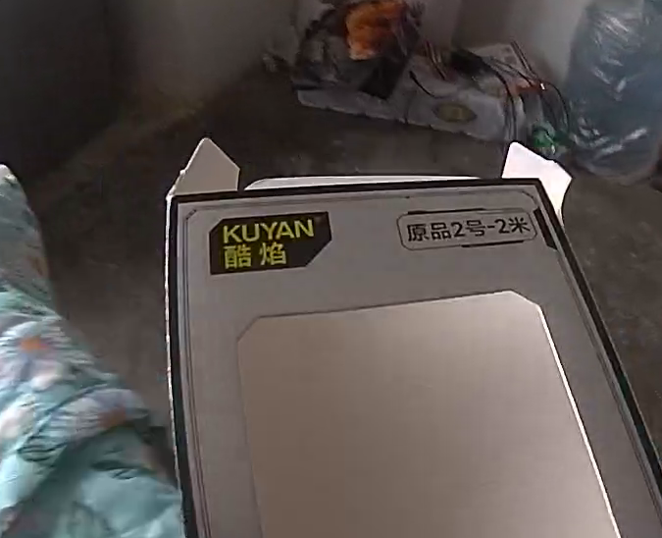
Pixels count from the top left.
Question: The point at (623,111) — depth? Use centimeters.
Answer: 114.0 centimeters

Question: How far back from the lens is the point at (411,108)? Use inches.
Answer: 49.9 inches

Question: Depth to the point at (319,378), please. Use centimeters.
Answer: 9.9 centimeters

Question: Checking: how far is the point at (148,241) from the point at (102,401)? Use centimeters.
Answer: 80.2 centimeters

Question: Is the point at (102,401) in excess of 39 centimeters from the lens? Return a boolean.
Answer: false

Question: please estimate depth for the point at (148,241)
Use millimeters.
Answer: 1040 millimeters

